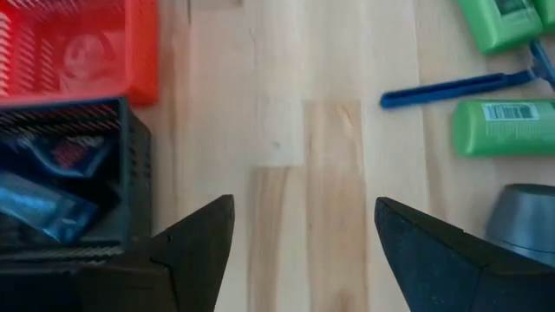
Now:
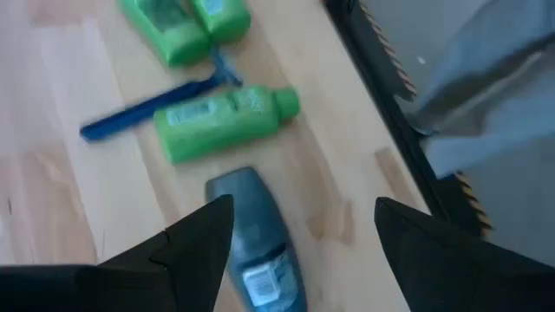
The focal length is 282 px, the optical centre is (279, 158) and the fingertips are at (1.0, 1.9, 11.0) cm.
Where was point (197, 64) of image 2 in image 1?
[503, 53]
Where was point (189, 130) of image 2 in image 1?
[505, 129]
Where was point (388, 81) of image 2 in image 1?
out of view
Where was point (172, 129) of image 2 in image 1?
[487, 123]
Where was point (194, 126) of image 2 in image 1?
[513, 127]
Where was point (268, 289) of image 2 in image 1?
out of view
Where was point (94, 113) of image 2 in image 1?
[391, 82]
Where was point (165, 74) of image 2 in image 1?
[467, 59]
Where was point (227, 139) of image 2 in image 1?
[535, 147]
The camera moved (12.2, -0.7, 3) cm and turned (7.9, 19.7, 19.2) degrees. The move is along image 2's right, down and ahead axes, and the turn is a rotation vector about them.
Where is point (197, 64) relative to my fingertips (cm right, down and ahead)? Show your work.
In image 1: (503, 53)
Lens distortion: small
With the camera's turn undone = (503, 53) rotated by (-7.9, -19.7, -19.2) degrees = (340, 68)
Disparity in x = 340 - 197 = 143 px
Pixels from centre = 340 - 279 = 61 px
Depth = (focal length × move right - pixels from centre × move ahead) / disparity = (282 × 12.2 - 61 × 3) / 143 = (3440.4 - 183) / 143 = 3257.4 / 143 = 22.8 cm
Right of the camera = (x - centre x) × depth / focal length = (197 - 279) × 22.8 / 282 = -6.6 cm
Down from the camera = (y - centre y) × depth / focal length = (64 - 158) × 22.8 / 282 = -7.6 cm
Offset = (right, down, depth) - fingertips = (-6.6, -7.6, 22.8) - (1.0, 1.9, 11.0) = (-7.6, -9.5, 11.8) cm
Would the fingertips close on that exact spot? no
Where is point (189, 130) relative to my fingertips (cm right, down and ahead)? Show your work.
In image 1: (505, 129)
Lens distortion: small
With the camera's turn undone = (505, 129) rotated by (-7.9, -19.7, -19.2) degrees = (364, 124)
Disparity in x = 364 - 189 = 175 px
Pixels from centre = 364 - 279 = 85 px
Depth = (focal length × move right - pixels from centre × move ahead) / disparity = (282 × 12.2 - 85 × 3) / 175 = (3440.4 - 255) / 175 = 3185.4 / 175 = 18.2 cm
Right of the camera = (x - centre x) × depth / focal length = (189 - 279) × 18.2 / 282 = -5.8 cm
Down from the camera = (y - centre y) × depth / focal length = (130 - 158) × 18.2 / 282 = -1.8 cm
Offset = (right, down, depth) - fingertips = (-5.8, -1.8, 18.2) - (1.0, 1.9, 11.0) = (-6.8, -3.7, 7.2) cm
Would the fingertips close on that exact spot? no
